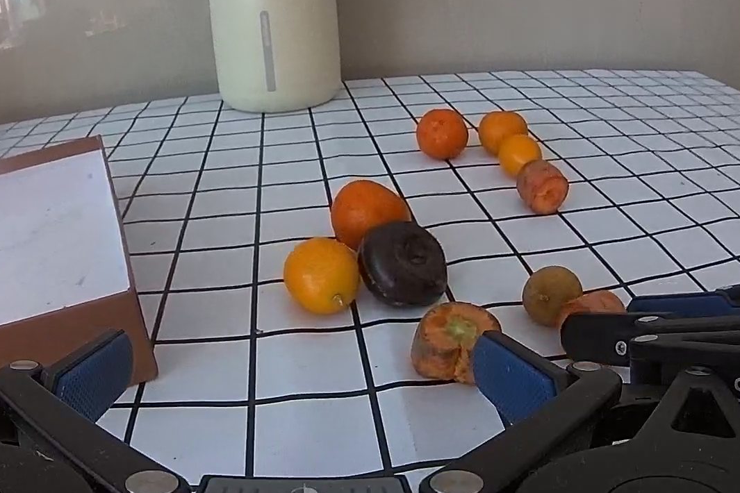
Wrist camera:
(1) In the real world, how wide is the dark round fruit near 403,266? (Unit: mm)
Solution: Approx. 41 millimetres.
